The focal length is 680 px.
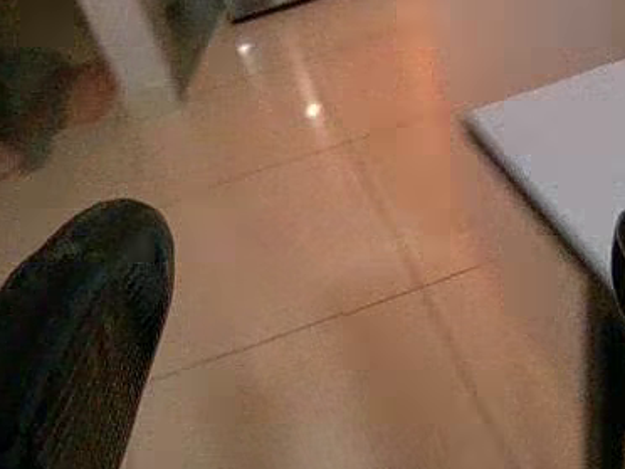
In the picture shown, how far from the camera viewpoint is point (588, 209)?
11.66 inches

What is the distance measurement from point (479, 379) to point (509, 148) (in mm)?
714

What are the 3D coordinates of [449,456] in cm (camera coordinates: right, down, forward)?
(18.2, 29.2, 92.6)

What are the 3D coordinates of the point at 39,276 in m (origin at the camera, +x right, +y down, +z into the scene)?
(-0.029, 0.004, 0.073)

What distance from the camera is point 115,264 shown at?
74 mm

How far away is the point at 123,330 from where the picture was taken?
7.7 cm

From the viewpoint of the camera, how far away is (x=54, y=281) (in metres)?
0.072

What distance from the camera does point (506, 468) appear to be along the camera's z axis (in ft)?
2.943

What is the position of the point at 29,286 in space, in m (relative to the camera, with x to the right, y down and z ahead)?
(-0.029, 0.005, 0.072)

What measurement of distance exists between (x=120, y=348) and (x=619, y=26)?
1.615ft

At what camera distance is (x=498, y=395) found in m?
0.967

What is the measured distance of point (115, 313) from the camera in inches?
2.96

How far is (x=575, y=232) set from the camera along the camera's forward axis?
0.944ft

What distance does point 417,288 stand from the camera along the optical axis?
3.766ft
